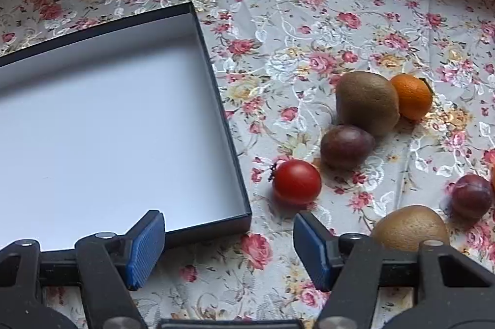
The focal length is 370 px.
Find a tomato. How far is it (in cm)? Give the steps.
Pixel: (294, 179)
Opposite edges: (272, 182), (321, 182)
Span in the image = 321 - 272 = 49 px
Actual span ≈ 3.6 cm
Distance from the camera = focal length · actual span / span in the image = 370 · 3.6 / 49 = 27.2 cm
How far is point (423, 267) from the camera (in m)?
0.08
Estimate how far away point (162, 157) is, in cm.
29.7
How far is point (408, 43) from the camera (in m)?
0.35
